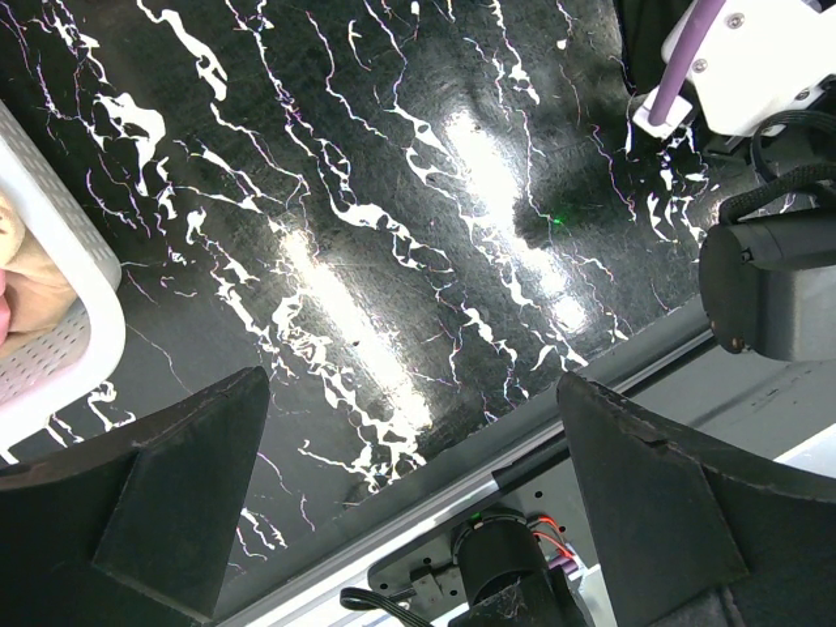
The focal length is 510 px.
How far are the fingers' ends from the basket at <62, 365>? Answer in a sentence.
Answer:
The fingertips are 18.5 cm from the basket.
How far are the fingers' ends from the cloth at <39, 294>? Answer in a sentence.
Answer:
The fingertips are 22.9 cm from the cloth at <39, 294>.
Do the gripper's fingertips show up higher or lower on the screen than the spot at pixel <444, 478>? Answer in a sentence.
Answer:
The gripper's fingertips are higher in the 2D image.
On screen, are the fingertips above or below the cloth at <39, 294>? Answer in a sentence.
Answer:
In the image, the fingertips are below the cloth at <39, 294>.
